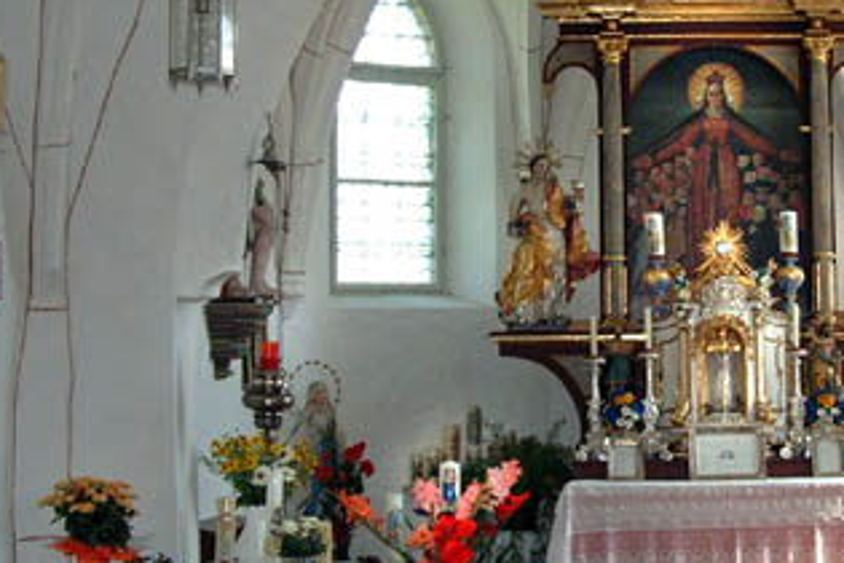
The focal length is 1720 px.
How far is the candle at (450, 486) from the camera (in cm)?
813.3
